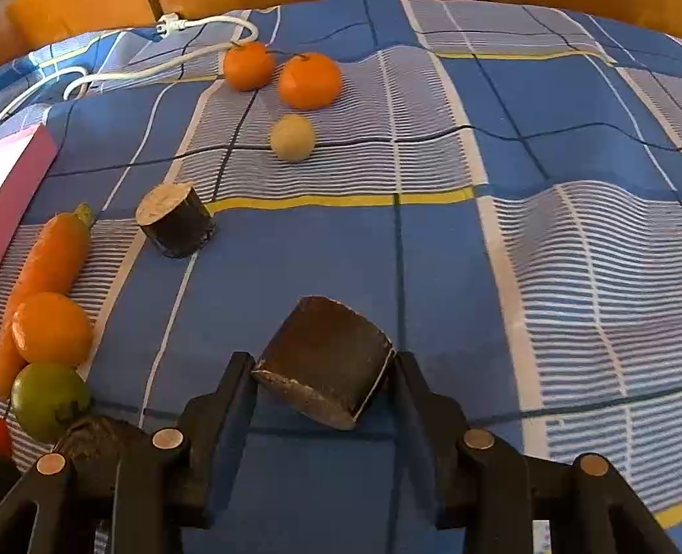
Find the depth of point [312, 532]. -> 102 millimeters
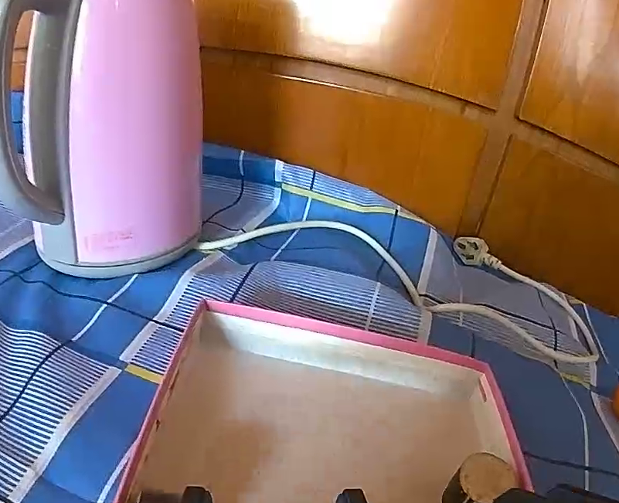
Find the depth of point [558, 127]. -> 437 millimeters
